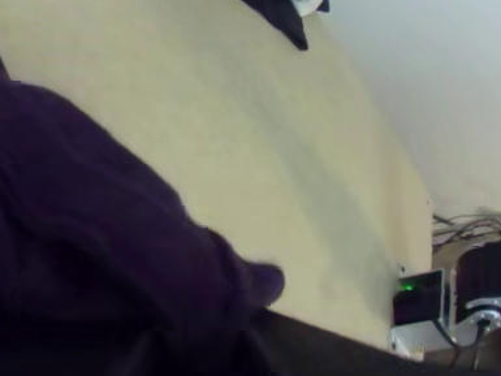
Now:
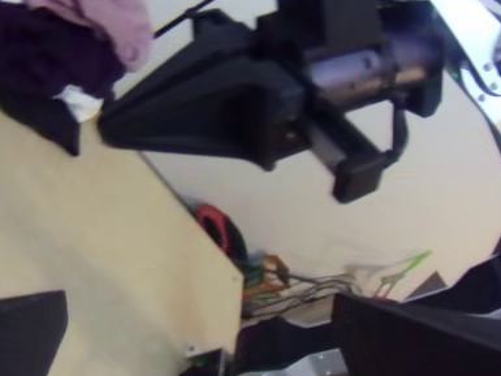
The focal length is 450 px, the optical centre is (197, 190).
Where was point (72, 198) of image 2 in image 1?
[305, 92]
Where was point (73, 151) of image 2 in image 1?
[301, 44]
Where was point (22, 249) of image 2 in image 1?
[269, 140]
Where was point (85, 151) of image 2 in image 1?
[311, 46]
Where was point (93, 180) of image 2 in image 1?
[319, 77]
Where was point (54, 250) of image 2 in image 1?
[296, 145]
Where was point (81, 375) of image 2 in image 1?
[324, 287]
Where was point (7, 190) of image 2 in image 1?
[248, 74]
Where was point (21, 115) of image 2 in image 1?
out of view
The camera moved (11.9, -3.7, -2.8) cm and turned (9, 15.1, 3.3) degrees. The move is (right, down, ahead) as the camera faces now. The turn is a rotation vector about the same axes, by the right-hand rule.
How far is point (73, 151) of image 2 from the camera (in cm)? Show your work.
Match in image 1: (301, 44)
Lens distortion: too large to triangulate
Estimated depth ≈ 49.0 cm
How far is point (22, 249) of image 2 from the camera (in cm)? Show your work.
Match in image 1: (269, 140)
Lens distortion: too large to triangulate
Estimated depth ≈ 37.8 cm
